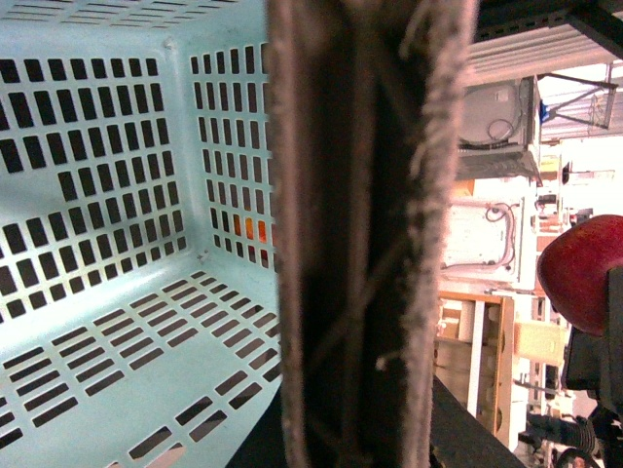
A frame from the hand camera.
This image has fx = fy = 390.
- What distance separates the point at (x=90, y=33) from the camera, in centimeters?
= 25.2
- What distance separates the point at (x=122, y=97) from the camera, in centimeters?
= 28.2
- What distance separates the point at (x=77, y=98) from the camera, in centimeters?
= 26.3
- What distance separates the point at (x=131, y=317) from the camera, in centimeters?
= 31.3
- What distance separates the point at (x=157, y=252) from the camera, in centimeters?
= 33.9
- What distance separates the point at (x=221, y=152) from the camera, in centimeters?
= 32.1
